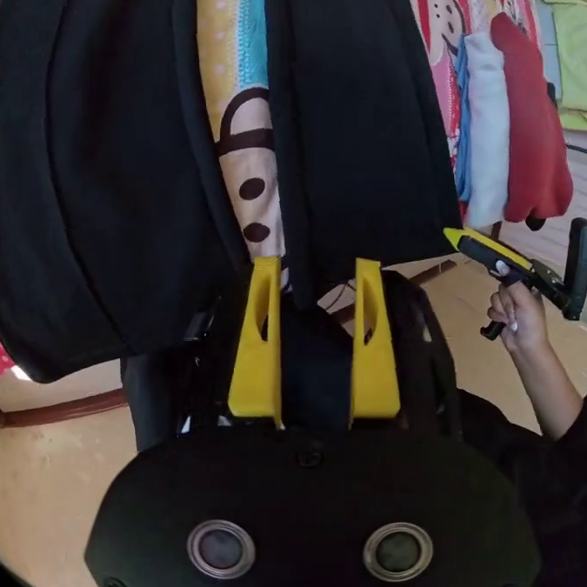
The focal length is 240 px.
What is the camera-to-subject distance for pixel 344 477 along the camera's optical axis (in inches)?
1.79

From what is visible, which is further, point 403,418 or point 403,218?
point 403,218

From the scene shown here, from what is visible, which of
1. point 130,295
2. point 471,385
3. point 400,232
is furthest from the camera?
point 471,385

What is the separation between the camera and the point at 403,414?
6.2cm

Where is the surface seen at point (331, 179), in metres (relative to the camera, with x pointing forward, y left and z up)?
(0.203, -0.033, 0.101)

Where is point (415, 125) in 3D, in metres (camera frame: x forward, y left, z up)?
(0.192, -0.121, 0.168)

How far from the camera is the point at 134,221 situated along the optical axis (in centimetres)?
15.6

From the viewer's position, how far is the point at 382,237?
0.242 m

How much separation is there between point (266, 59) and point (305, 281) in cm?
19.1

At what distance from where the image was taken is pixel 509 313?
0.217 m

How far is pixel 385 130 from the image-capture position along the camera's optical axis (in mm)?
191

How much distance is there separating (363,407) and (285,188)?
168 mm

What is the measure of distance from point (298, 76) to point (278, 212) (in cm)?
11.8

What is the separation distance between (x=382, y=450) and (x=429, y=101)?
0.289 meters

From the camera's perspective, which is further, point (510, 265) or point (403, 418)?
point (510, 265)

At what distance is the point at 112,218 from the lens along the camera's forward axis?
0.148 m

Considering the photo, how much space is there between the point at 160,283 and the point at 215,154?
108mm

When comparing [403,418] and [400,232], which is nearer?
[403,418]

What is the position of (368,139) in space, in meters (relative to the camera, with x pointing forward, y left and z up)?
(0.192, -0.067, 0.141)

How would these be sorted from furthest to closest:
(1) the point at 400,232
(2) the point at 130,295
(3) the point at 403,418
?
(1) the point at 400,232
(2) the point at 130,295
(3) the point at 403,418

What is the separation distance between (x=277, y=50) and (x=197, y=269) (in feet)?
0.602

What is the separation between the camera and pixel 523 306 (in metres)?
0.199

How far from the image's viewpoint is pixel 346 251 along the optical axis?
0.237 m
